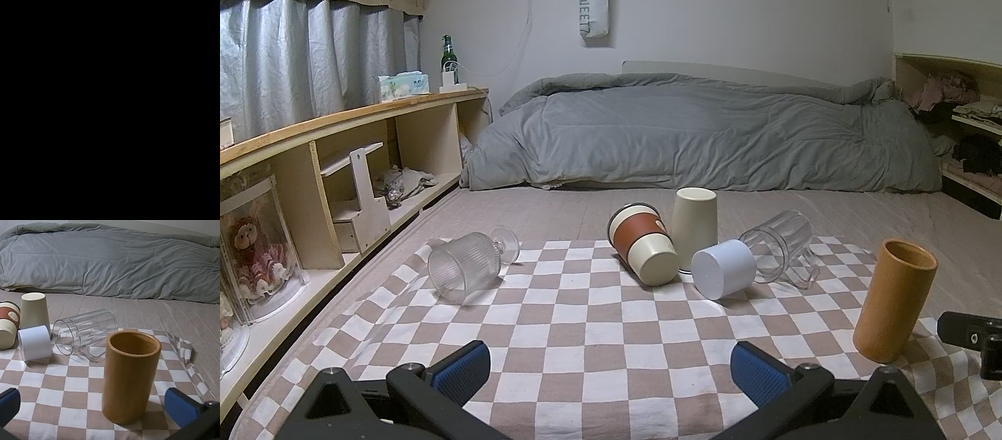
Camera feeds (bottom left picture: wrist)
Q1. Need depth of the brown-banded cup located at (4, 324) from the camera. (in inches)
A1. 17.8 in.

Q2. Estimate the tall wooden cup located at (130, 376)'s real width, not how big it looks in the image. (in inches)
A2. 2.5 in.

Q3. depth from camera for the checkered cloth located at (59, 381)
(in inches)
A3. 15.1 in.

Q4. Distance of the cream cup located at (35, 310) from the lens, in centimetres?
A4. 47.3 cm.

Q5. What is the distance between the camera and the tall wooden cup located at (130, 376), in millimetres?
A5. 265 mm.

